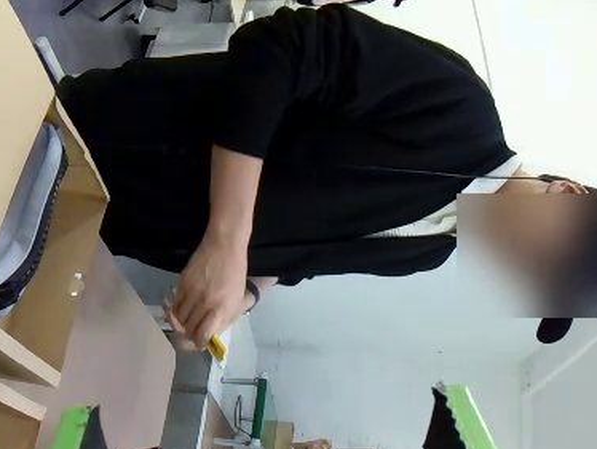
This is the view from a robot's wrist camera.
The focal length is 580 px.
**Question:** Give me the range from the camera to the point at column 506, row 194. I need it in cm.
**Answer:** It's about 82.8 cm away.

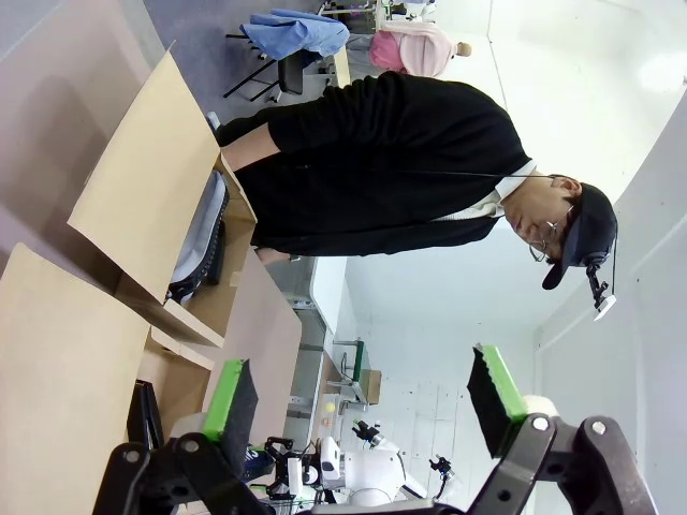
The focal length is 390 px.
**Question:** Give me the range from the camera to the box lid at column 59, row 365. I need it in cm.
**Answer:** It's about 26.3 cm away.

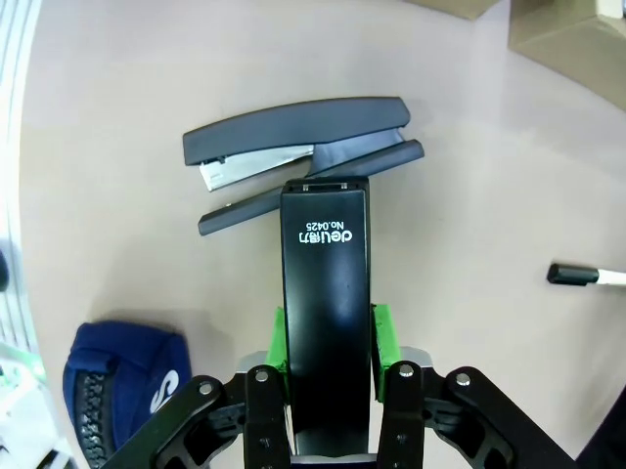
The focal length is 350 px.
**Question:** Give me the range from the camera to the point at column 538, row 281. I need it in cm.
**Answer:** It's about 22.0 cm away.

